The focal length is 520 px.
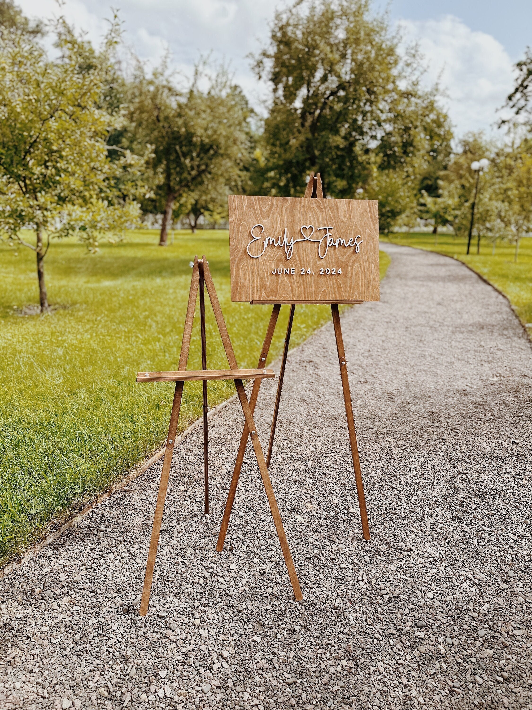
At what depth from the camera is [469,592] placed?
3098 millimetres

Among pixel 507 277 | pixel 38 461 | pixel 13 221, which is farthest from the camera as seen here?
pixel 507 277

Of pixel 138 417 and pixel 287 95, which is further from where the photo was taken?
pixel 287 95

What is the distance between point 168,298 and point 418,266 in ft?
37.8

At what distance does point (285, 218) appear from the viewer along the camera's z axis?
10.6 ft

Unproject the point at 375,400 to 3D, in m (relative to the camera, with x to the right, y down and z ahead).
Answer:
(1.32, 0.55, 6.25)

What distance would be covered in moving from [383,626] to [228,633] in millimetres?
849

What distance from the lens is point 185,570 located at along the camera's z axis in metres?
3.28

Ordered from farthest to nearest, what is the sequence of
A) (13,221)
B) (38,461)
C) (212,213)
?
1. (212,213)
2. (13,221)
3. (38,461)

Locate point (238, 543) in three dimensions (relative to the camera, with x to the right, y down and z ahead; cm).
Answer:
(-19, 129, 355)

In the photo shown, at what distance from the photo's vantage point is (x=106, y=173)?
10.8m

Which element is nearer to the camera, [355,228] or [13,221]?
[355,228]

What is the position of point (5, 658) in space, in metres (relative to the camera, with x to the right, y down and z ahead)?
(-1.30, 1.52, 2.59)

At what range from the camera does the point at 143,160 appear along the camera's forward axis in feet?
36.8

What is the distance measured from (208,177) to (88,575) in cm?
2452

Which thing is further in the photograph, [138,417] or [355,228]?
[138,417]

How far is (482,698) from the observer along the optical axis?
2.42m

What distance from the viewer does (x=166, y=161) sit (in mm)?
25344

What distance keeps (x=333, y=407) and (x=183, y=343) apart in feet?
11.4

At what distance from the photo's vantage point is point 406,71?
18.4m

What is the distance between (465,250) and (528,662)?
31947mm

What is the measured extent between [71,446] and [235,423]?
1687mm

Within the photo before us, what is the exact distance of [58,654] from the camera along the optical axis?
261cm
